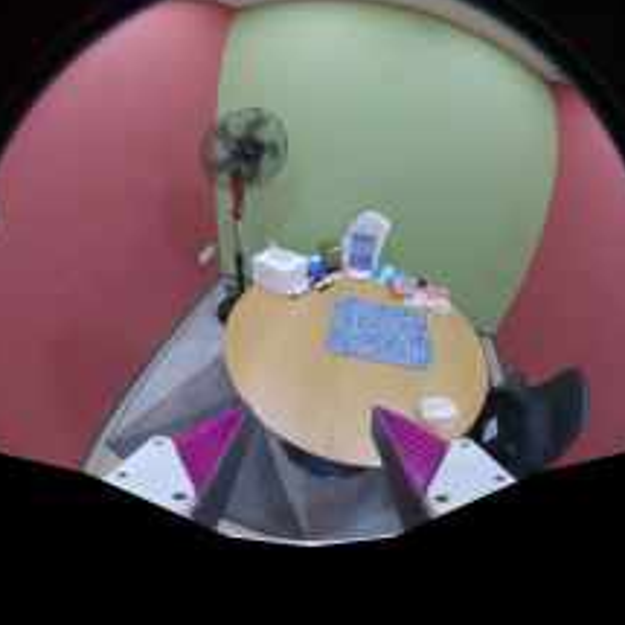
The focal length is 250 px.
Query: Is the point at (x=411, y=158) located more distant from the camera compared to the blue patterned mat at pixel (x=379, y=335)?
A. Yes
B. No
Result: A
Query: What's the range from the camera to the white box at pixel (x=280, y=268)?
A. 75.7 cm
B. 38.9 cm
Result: A
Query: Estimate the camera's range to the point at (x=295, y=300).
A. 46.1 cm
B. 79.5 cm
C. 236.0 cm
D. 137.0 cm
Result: B
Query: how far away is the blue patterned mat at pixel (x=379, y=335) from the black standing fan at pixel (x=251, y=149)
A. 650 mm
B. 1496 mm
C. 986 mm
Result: C
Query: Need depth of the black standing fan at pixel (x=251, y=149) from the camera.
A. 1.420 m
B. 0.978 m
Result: B
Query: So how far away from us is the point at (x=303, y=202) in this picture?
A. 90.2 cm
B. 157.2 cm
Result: B
